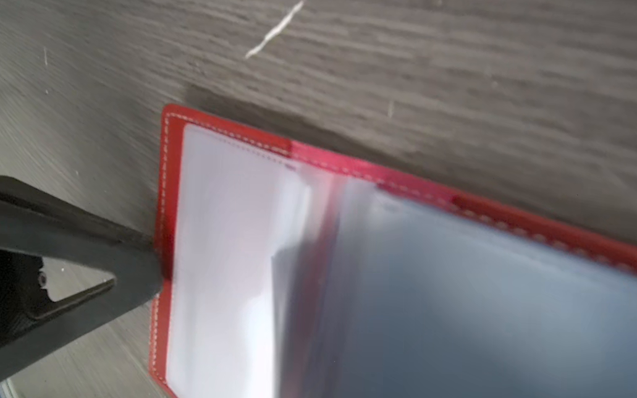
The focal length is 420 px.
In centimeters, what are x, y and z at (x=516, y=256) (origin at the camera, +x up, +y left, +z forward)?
(-1.0, -3.4, 7.4)

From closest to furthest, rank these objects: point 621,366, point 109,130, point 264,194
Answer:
1. point 621,366
2. point 264,194
3. point 109,130

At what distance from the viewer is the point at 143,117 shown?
0.524ft

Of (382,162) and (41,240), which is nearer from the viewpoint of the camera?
(382,162)

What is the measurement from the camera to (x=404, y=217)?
8.6 cm

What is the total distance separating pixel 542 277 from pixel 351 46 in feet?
0.190

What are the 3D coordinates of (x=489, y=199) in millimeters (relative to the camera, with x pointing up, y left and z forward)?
(-1, -31, 78)

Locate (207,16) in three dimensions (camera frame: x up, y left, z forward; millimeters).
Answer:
(49, 33, 128)

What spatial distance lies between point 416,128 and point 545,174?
0.082ft

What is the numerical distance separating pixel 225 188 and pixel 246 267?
0.87 inches

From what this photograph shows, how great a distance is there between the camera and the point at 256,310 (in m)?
0.117

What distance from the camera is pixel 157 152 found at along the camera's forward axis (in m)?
0.157

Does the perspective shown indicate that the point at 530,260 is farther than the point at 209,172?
No

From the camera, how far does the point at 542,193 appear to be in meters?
0.073

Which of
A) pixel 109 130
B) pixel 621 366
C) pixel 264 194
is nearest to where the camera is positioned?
pixel 621 366

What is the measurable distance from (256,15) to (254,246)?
2.24 inches

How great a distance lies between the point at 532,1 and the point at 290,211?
61mm

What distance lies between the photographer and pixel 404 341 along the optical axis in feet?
0.286

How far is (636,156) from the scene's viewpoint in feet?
0.214

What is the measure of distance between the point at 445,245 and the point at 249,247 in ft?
0.185

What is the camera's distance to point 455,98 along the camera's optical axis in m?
0.081

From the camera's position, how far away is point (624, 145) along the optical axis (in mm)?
66
